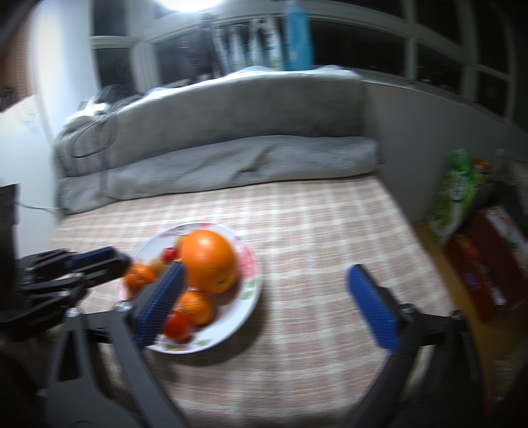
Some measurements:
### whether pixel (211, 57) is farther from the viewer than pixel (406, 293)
Yes

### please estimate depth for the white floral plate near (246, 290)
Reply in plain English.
194mm or so.

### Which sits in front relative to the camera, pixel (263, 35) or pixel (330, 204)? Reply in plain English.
Going with pixel (330, 204).

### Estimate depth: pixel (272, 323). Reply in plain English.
Roughly 186mm.

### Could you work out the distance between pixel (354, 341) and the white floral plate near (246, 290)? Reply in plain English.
Roughly 126mm in a straight line.

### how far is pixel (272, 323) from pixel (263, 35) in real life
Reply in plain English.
~827mm

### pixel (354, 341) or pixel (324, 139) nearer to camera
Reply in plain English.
Pixel (354, 341) is the nearer one.

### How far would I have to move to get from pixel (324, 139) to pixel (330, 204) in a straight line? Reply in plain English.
I get 137mm.

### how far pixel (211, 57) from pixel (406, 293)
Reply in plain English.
Just about 636mm.

